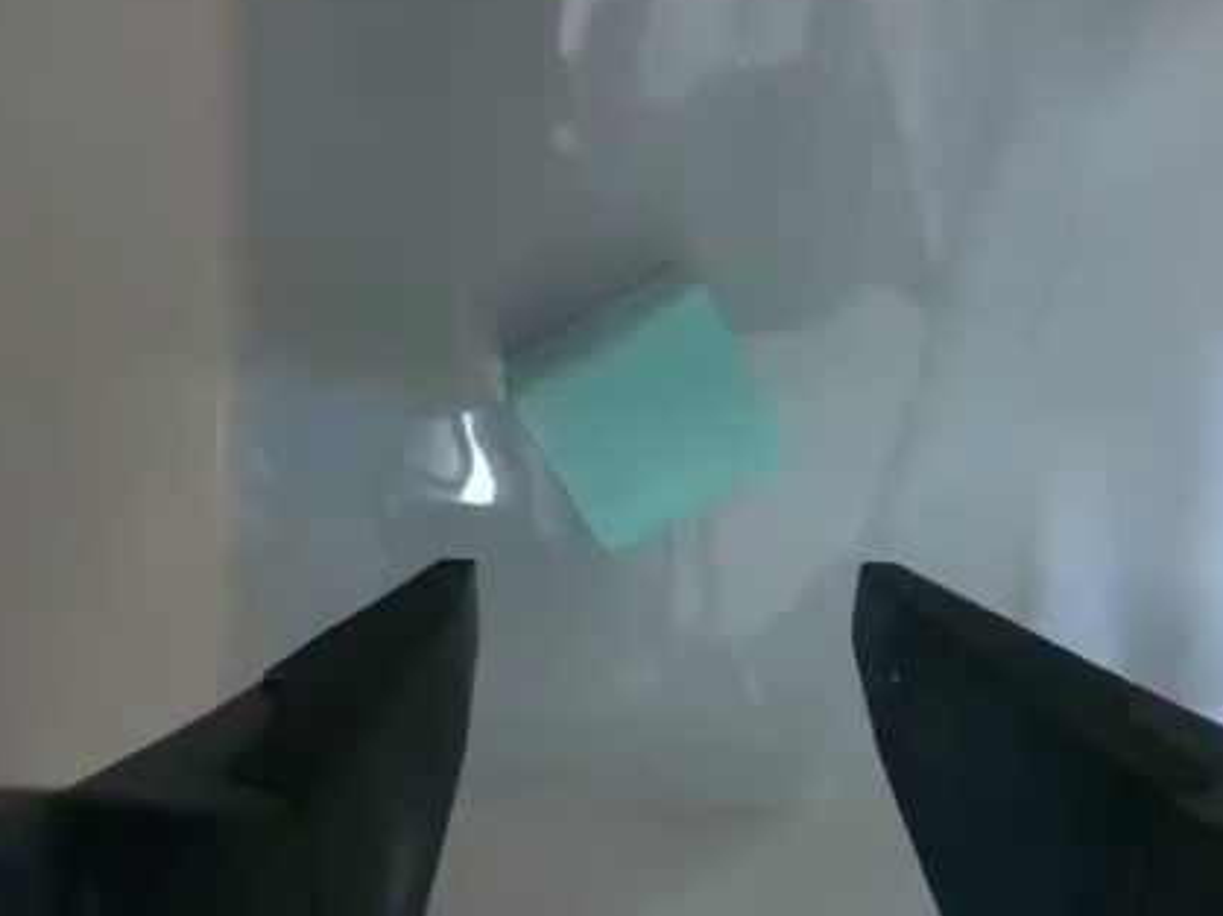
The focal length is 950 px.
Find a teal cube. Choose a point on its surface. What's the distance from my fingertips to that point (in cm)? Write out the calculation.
Where the fingertips would meet: pixel (685, 610), depth ≈ 11.0 cm
Teal cube: pixel (648, 408), depth ≈ 12.8 cm
Forward = object depth - fingertip depth = 12.8 - 11.0 = 1.8 cm
Right of the fingertips ≈ -0.3 cm
Down from the fingertips ≈ -2.4 cm
Straight-line distance = sqrt(forward^2 + right^2 + down^2) = sqrt(1.8^2 + (-0.3)^2 + (-2.4)^2) = 3.0 cm
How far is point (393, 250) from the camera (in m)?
0.128
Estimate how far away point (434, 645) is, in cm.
8.4
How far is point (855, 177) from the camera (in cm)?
13.2
